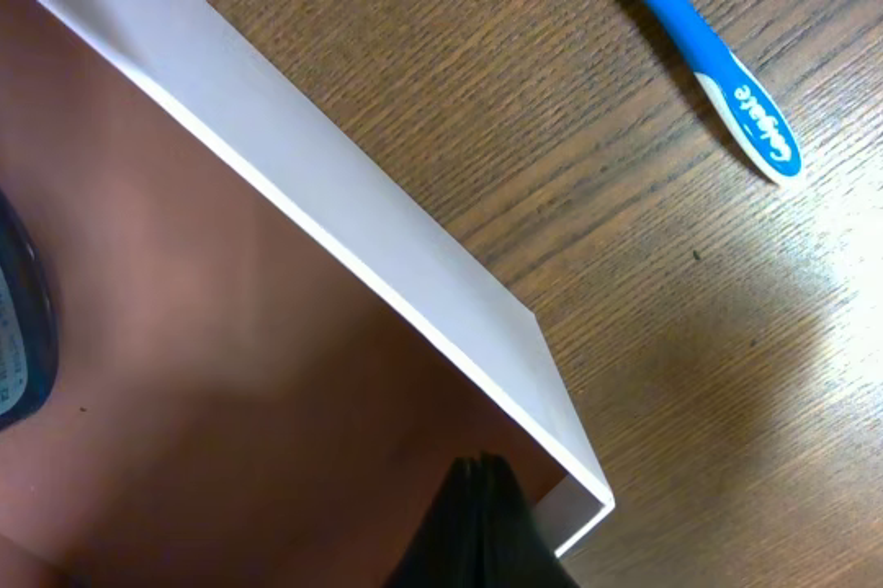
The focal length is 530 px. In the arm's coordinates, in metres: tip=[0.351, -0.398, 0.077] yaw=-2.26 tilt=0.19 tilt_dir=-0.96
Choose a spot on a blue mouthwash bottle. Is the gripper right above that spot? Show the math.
Blue mouthwash bottle: pixel (10, 348)
Spot straight below the gripper: (470, 329)
Gap right in the image ≈ -0.131 m
Gap up in the image ≈ 0.001 m
Image right, in the arm's axes = (cos(yaw), sin(yaw)) = (cos(-2.26), sin(-2.26)) = (-0.636, -0.772)
Image up, in the arm's axes = (-sin(yaw), cos(yaw)) = (0.772, -0.636)
Move = gap right × image right + gap up × image up = -0.131 × (-0.636, -0.772) + 0.001 × (0.772, -0.636) = (0.084, 0.100) m
Goal = tip + move = (0.351, -0.398) + (0.084, 0.100) = (0.435, -0.298) m
Length of the move = √(0.084² + 0.100²) = 0.131 m
Lined up (within 0.02 m)? 0.131 ≥ 0.02, so no
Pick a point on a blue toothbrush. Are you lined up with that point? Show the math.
Blue toothbrush: pixel (748, 108)
Spot straight below the gripper: (470, 329)
Gap right in the image ≈ 0.076 m
Gap up in the image ≈ 0.069 m
Image right, in the arm's axes = (cos(yaw), sin(yaw)) = (cos(-2.26), sin(-2.26)) = (-0.636, -0.772)
Image up, in the arm's axes = (-sin(yaw), cos(yaw)) = (0.772, -0.636)
Move = gap right × image right + gap up × image up = 0.076 × (-0.636, -0.772) + 0.069 × (0.772, -0.636) = (0.005, -0.103) m
Goal = tip + move = (0.351, -0.398) + (0.005, -0.103) = (0.356, -0.501) m
Length of the move = √(0.005² + (-0.103)²) = 0.103 m
Lined up (within 0.02 m)? 0.103 ≥ 0.02, so no
